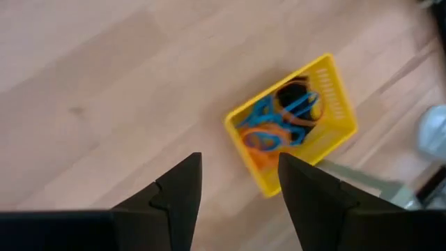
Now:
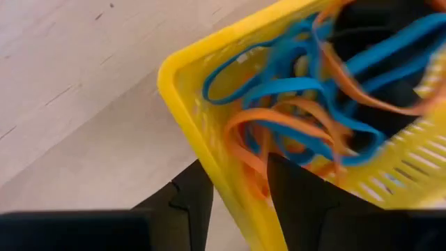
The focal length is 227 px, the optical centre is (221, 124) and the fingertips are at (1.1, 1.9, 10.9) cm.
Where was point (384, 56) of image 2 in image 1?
[296, 105]
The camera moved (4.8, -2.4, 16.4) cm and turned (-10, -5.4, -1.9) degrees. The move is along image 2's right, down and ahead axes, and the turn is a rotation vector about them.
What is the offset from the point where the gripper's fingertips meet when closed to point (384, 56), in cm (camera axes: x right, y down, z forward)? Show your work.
Match in image 1: (296, 105)
Lens distortion: small
Without the rotation = (296, 105) rotated by (10, 5.4, 1.9) degrees = (325, 66)
Disparity in x = 325 - 384 = -59 px
Pixels from centre = 325 - 221 = 104 px
Depth = (focal length * move right - pixels from centre * move ahead) / disparity = (227 * 4.8 - 104 * 16.4) / (-59) = (1089.6 - 1705.6) / (-59) = -616 / (-59) = 10.4 cm
Right of the camera = (x - centre x) * depth / focal length = (384 - 221) * 10.4 / 227 = 7.5 cm
Down from the camera = (y - centre y) * depth / focal length = (56 - 124) * 10.4 / 227 = -3.1 cm
Offset = (right, down, depth) - fingertips = (7.5, -3.1, 10.4) - (1.1, 1.9, 10.9) = (6.4, -5.0, -0.5) cm
Between the fingers? no
